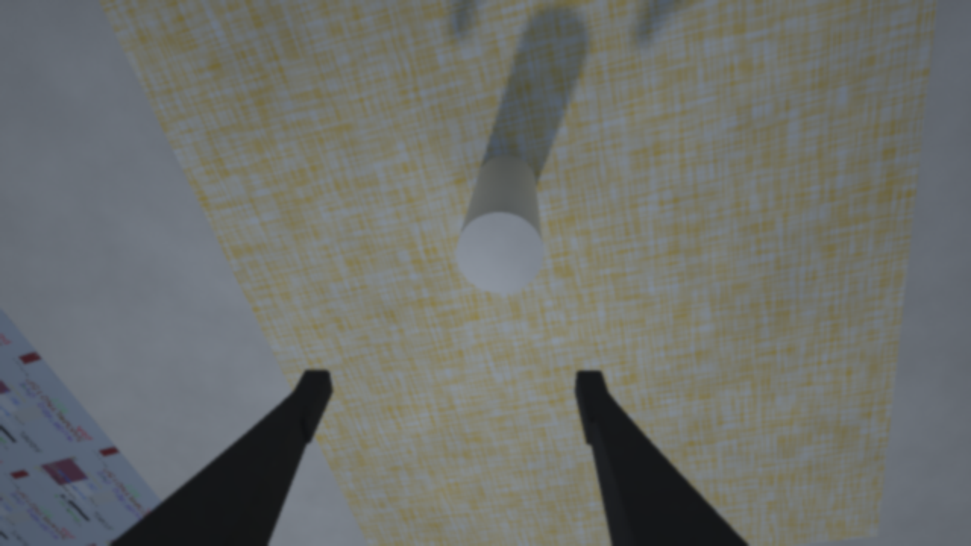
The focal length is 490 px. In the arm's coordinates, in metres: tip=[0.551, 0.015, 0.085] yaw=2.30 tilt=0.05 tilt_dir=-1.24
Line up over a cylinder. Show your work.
Cylinder: at (501, 228)
Going straight down, the gripper lands at: (483, 227)
Gap right in the picture ≈ 0.011 m
Gap up in the picture ≈ 0.029 m
Picture right, in the arm's axes = (cos(yaw), sin(yaw)) = (cos(2.30), sin(2.30)) = (-0.666, 0.746)
Picture up, in the arm's axes = (-sin(yaw), cos(yaw)) = (-0.746, -0.666)
Move = gap right × picture right + gap up × picture up = 0.011 × (-0.666, 0.746) + 0.029 × (-0.746, -0.666) = (-0.029, -0.011) m
New position = tip + move = (0.551, 0.015) + (-0.029, -0.011) = (0.522, 0.004) m
Distance to move = √((-0.029)² + (-0.011)²) = 0.031 m
Already lined up (within 0.02 m)? 0.031 ≥ 0.02, so no
